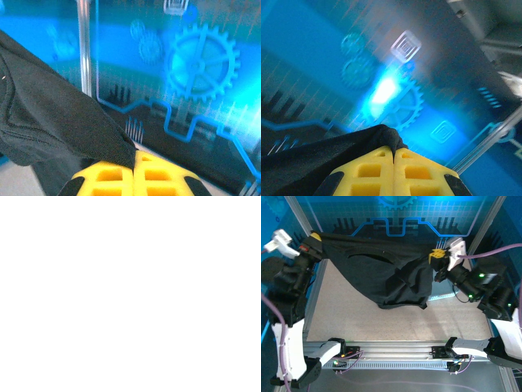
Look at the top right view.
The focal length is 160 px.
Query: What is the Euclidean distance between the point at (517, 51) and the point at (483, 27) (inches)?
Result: Around 34.9 in.
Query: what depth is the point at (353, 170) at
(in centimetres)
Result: Around 6.5 cm.
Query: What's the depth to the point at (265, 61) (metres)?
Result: Around 0.514 m.
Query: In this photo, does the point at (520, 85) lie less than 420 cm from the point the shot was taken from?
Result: Yes.
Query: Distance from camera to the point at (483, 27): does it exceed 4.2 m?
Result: No.
